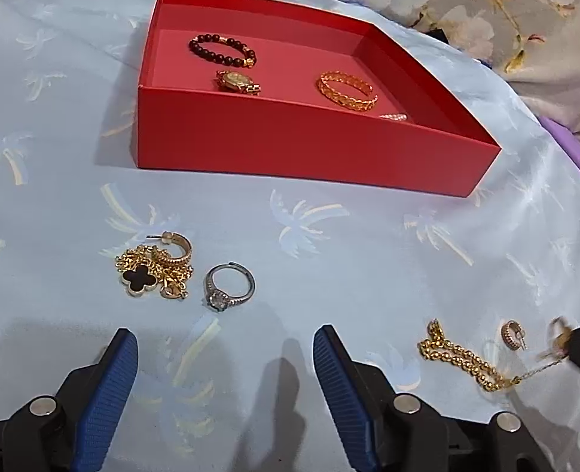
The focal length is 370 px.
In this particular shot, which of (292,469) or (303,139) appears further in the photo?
(303,139)

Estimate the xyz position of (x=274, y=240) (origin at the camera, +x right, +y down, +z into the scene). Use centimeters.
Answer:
(-0.7, 0.2, 17.6)

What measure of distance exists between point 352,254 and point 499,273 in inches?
4.58

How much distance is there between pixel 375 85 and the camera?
1.166 feet

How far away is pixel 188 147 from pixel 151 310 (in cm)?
8.8

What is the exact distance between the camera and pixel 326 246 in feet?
0.60

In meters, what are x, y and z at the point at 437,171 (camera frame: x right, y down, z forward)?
(0.102, -0.043, 0.234)

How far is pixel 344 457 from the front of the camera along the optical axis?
116mm

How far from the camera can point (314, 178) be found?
21.5cm

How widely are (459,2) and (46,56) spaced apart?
602 mm

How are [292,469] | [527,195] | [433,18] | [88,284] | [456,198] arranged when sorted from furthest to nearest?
[433,18] > [527,195] > [456,198] > [88,284] > [292,469]

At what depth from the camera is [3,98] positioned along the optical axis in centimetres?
19.0

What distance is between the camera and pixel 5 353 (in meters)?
0.10

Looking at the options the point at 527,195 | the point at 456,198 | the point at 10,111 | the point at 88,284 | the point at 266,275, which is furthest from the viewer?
the point at 527,195

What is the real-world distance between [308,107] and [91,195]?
0.379ft

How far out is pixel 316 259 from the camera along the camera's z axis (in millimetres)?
177

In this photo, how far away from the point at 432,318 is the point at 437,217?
84mm

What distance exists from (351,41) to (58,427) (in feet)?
1.44

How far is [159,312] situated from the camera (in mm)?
132

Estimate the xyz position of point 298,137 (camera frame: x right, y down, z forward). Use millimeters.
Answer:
(5, -51, 189)

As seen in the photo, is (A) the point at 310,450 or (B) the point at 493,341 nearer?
(A) the point at 310,450

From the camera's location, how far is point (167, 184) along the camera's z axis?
0.18 m

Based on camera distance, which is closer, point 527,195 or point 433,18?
point 527,195
